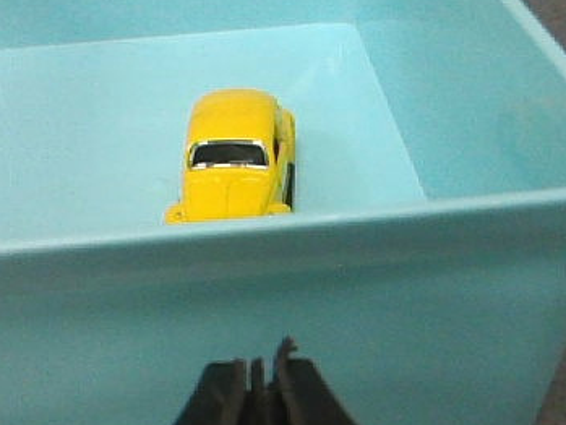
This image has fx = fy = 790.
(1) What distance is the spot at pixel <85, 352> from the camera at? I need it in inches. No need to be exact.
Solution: 7
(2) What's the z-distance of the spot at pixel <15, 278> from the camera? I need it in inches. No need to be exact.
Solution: 6
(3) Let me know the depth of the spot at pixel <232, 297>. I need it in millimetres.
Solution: 169
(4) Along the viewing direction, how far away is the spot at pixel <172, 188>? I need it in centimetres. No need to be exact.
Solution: 34
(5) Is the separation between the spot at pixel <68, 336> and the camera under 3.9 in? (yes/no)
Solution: no
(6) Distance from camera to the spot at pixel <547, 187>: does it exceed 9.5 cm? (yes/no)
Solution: yes
